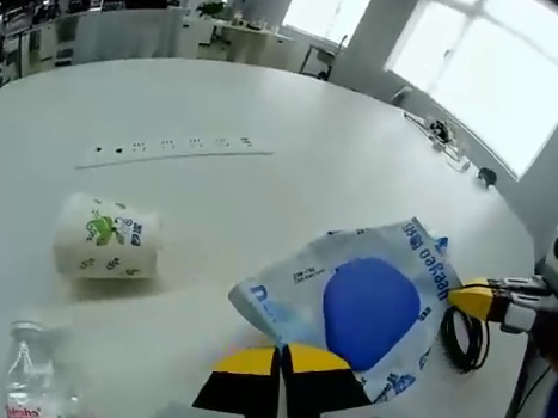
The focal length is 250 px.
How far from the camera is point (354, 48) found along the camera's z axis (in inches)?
98.27

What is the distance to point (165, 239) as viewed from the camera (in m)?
0.22

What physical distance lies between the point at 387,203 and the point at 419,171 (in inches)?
12.06

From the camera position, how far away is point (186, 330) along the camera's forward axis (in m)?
0.17

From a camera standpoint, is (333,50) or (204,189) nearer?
(204,189)

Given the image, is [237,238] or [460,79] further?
[460,79]

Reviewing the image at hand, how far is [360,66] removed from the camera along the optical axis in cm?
249.0

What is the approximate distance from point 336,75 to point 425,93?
1.24 metres

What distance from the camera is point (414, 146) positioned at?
0.80 meters

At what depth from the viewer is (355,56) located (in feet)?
8.25

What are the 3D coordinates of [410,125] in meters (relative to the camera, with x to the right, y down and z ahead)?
(0.642, -0.426, 1.078)

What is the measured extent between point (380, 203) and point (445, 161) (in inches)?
28.64

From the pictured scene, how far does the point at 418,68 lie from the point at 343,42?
1.10m

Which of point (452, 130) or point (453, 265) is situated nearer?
point (453, 265)

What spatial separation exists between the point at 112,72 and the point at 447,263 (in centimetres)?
81.0

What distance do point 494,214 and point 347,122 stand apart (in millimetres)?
718

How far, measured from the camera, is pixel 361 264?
0.18 meters

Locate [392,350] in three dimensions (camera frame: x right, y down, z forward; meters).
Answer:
(0.085, 0.103, 0.151)

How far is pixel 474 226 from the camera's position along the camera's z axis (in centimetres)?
53.4

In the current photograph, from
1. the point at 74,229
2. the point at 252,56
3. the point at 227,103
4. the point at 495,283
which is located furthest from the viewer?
the point at 252,56

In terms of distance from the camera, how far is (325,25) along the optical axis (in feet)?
9.30

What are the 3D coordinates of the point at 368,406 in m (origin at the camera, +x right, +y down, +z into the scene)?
(0.027, 0.058, 0.054)

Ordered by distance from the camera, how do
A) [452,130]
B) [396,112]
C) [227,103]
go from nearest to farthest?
[227,103]
[396,112]
[452,130]
